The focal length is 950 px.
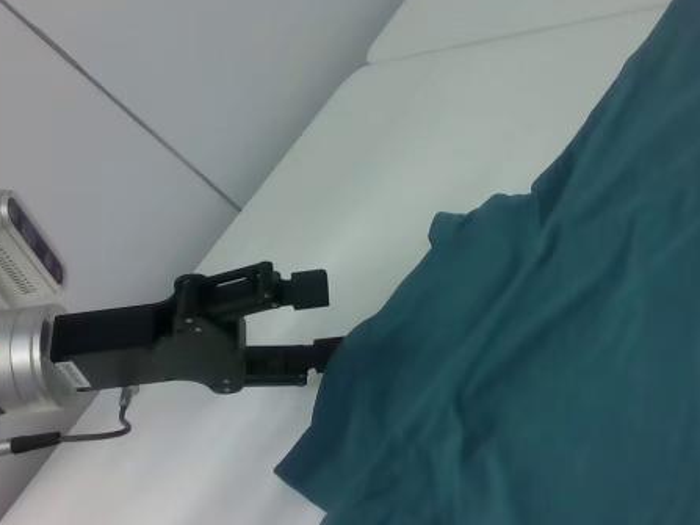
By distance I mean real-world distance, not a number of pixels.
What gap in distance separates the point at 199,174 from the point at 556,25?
381mm

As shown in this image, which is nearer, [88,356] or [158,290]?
[88,356]

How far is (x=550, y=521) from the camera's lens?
14.04 inches

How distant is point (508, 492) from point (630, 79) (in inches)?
9.57

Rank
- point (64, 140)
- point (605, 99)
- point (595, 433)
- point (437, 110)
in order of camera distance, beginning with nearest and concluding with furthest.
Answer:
point (595, 433)
point (605, 99)
point (437, 110)
point (64, 140)

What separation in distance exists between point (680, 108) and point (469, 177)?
14.8 centimetres

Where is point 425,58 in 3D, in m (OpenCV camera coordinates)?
(0.060, -0.163, 0.756)

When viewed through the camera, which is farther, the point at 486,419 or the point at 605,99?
the point at 605,99

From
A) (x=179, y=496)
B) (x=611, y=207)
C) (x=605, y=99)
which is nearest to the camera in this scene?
(x=611, y=207)

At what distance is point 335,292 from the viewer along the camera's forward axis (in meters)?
0.610

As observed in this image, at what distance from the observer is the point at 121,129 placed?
2.720 ft

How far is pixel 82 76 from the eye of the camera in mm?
805

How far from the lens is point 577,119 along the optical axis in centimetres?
52.9

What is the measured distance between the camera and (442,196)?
23.05 inches

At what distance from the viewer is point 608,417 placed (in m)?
0.368

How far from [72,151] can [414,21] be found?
0.316 m

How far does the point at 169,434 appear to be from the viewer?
66.0 centimetres

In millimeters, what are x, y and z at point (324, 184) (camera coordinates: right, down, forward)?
(-20, -62, 742)

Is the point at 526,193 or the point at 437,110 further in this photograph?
the point at 437,110

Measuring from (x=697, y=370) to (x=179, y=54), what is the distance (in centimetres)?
60.7

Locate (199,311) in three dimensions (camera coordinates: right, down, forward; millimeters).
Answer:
(-74, 24, 467)

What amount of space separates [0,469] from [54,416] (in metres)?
0.069

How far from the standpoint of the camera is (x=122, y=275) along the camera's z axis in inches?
33.58
